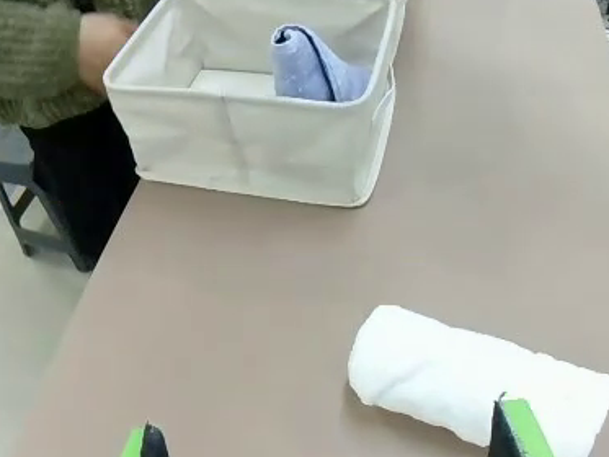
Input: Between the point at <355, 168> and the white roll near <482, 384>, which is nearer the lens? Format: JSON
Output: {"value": "white roll near <482, 384>"}
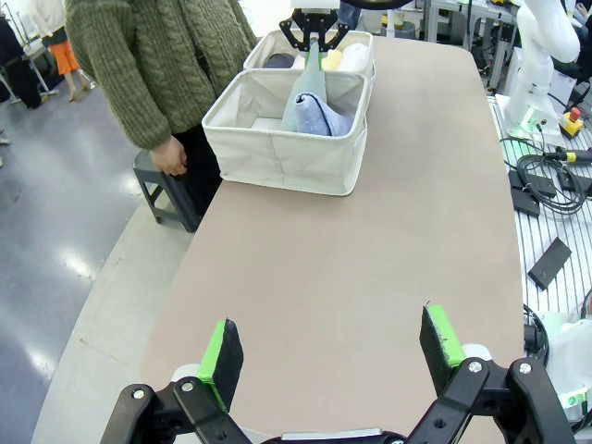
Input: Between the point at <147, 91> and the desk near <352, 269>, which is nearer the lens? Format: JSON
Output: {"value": "desk near <352, 269>"}
